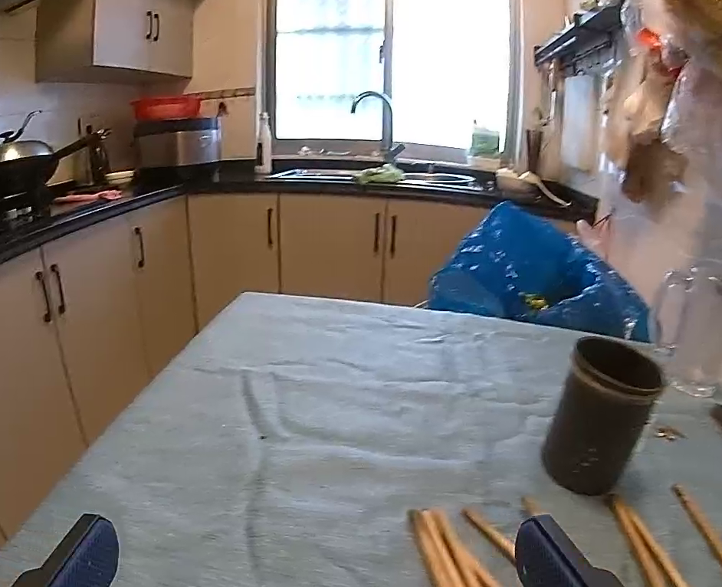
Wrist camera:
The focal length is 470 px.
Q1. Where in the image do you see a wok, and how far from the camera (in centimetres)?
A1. <18, 167>, 100.3 centimetres

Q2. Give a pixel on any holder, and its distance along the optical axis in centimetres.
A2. <601, 416>, 29.8 centimetres

